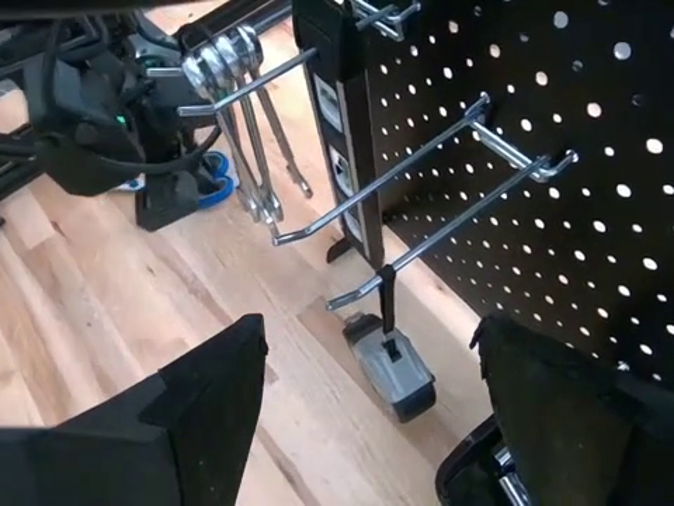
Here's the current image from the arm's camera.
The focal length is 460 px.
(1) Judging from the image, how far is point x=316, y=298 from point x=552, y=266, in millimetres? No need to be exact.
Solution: 216
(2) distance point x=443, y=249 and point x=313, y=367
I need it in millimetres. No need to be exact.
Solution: 146
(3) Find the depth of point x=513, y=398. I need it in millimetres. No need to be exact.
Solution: 89
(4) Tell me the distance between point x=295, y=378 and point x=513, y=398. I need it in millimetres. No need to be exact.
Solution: 311
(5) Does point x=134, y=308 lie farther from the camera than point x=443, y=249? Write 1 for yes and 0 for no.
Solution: 1
